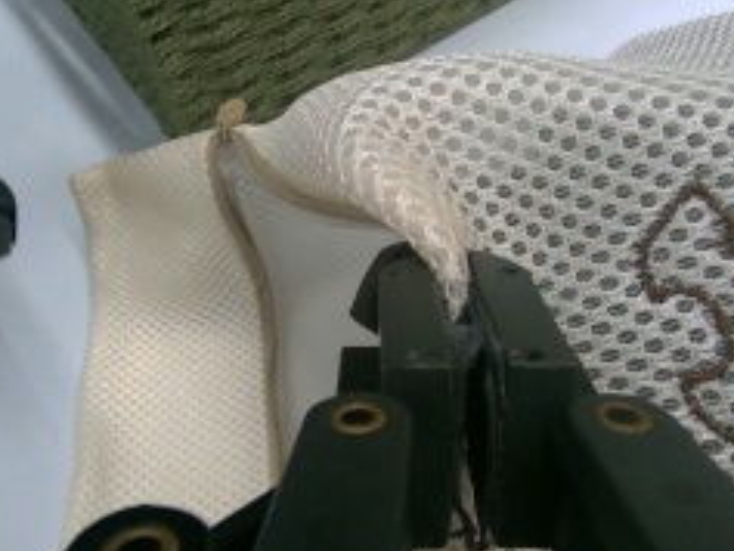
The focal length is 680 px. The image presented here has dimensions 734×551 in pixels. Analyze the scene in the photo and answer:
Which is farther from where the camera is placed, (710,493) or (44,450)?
(44,450)

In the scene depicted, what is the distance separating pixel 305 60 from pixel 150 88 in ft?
0.243

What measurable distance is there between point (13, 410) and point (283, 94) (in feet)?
0.610

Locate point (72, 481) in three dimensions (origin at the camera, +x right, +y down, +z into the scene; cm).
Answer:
(-11.1, 7.8, 25.9)

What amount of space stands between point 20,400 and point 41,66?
222 mm

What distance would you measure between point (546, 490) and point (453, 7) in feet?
1.088

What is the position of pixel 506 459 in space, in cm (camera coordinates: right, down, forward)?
(1.6, 2.1, 7.7)

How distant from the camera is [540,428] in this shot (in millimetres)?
77

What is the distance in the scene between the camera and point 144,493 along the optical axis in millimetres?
246

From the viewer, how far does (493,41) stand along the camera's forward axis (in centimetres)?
36.9

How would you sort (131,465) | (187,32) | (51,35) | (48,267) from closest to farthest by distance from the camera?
(131,465) < (187,32) < (48,267) < (51,35)

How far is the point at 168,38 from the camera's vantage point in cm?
28.4

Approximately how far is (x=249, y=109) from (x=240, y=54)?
0.030 meters

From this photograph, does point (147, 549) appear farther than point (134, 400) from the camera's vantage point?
No

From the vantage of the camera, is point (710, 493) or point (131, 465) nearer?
point (710, 493)

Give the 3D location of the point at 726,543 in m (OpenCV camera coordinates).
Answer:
(0.029, 0.021, 0.053)

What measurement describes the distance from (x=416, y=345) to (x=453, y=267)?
29mm

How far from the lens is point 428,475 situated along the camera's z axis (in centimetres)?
7.9

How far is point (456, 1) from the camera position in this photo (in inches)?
14.16

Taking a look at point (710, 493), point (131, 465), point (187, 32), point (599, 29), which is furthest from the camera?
point (599, 29)

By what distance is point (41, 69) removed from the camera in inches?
16.04

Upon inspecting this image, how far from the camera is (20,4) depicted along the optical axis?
447mm

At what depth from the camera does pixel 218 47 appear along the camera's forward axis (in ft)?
0.984
